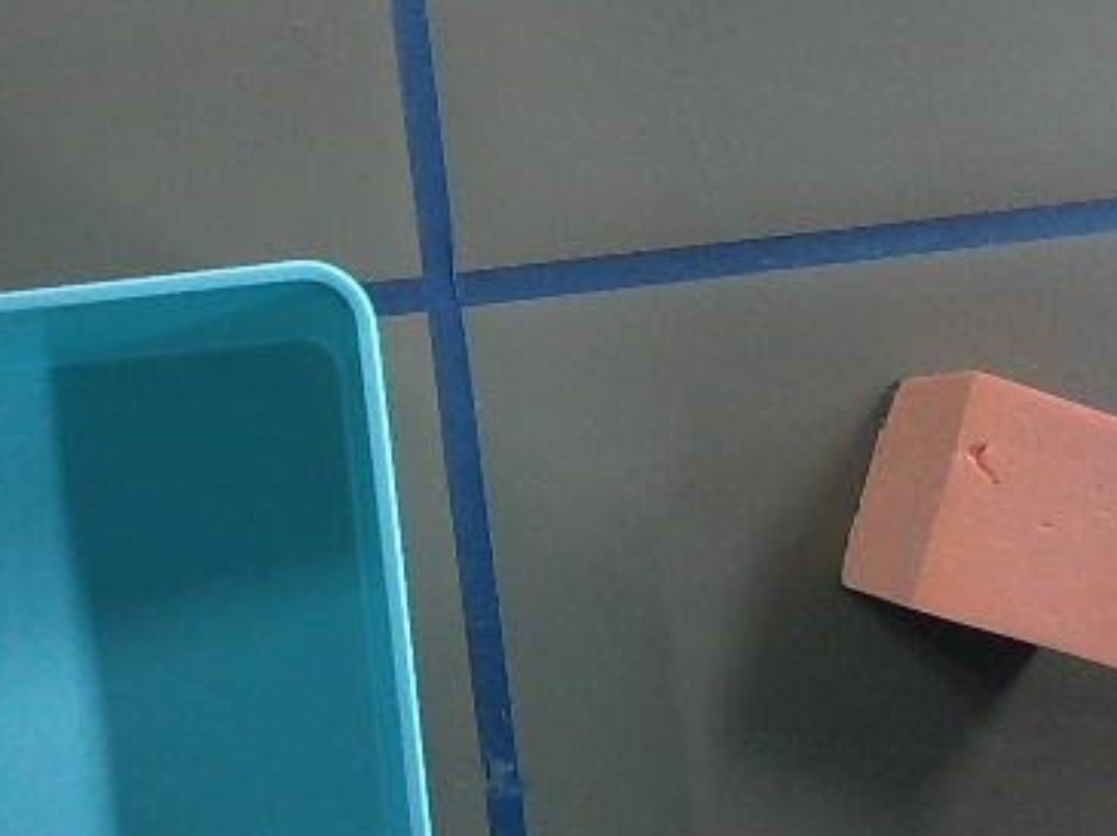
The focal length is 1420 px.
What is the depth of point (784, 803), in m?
0.401
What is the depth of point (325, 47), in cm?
40.0
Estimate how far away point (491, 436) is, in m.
0.399
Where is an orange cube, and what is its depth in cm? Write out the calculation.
Pixel: (1026, 512)
Endpoints: (992, 629), (1058, 399)
Apparent span = √((1058 − 992)² + (629 − 399)²) = 239 px
Real span ≈ 5.9 cm
Distance from the camera = focal length × real span / apparent span = 1420 × 5.9 / 239 = 35.1 cm
